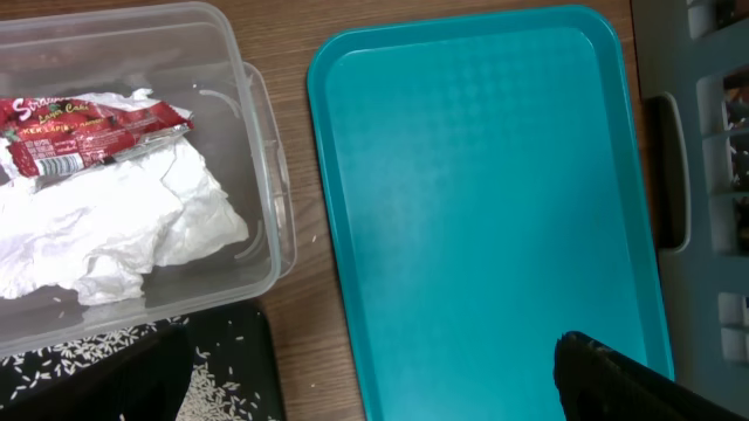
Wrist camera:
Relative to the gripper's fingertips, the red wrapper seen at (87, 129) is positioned 8.5 inches left, 0.1 inches up and 8.3 inches forward.
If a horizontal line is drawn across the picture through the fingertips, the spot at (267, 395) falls below it.
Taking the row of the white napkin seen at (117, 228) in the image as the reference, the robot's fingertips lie below it.
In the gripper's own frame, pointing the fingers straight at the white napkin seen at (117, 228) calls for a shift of 7.8 inches left and 2.6 inches down.
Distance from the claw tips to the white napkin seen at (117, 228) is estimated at 10.9 inches.
